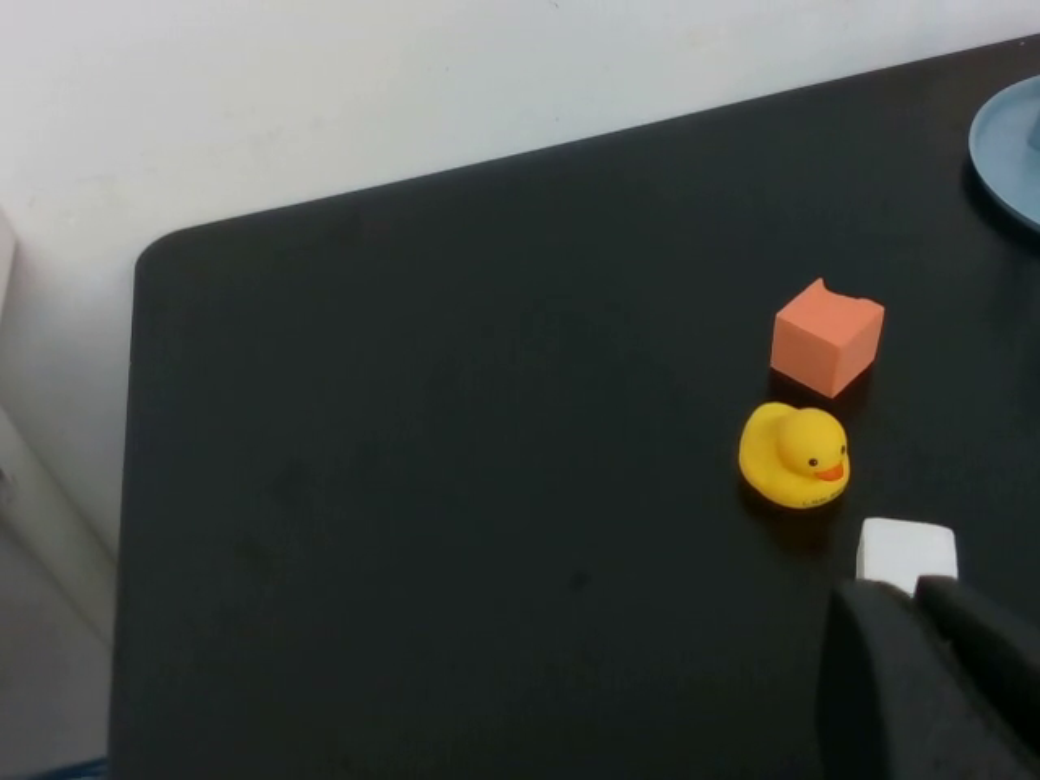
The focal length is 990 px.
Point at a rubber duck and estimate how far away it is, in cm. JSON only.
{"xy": [792, 447], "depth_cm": 43.4}
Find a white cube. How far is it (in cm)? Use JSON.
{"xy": [901, 551], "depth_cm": 40.1}
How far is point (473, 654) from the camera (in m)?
0.417
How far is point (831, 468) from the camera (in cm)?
43.1
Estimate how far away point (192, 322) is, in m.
0.588
